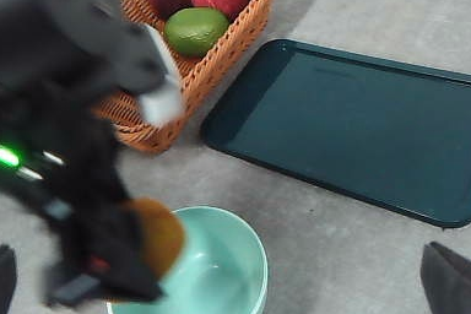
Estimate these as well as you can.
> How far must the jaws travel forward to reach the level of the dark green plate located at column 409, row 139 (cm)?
Roughly 35.2 centimeters ahead of the tips.
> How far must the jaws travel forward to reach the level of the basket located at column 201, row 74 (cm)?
Roughly 41.9 centimeters ahead of the tips.
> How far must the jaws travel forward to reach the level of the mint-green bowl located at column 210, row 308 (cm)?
Roughly 24.7 centimeters ahead of the tips.
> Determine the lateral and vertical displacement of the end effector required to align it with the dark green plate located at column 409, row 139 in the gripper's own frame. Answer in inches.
The gripper should go 6.7 inches right and 4.5 inches down.
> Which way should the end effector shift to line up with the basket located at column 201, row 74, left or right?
I'm going with left.
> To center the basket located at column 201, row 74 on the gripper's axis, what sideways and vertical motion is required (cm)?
To center the basket located at column 201, row 74 on the tool axis, the gripper moves 1.7 centimeters left and 7.4 centimeters down.
